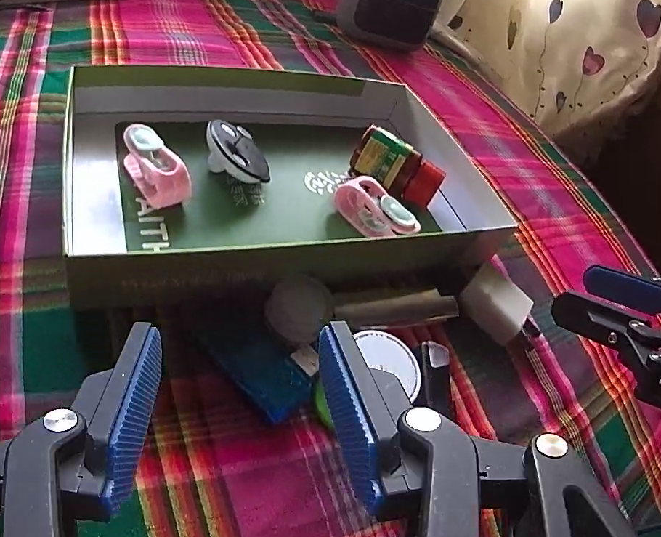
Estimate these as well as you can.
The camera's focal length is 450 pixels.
**Not the pixel distance, the real one: how far is the spot at pixel x=154, y=136 from the spot at pixel x=59, y=62? [inches] Format: JSON**
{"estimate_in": 5.7}

**Calculate the distance from the spot at pixel x=65, y=172 to the spot at pixel x=533, y=449. [inches] Format: JSON**
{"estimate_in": 7.4}

**What is the depth value of the spot at pixel x=154, y=136? [inches] Format: JSON**
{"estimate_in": 8.2}

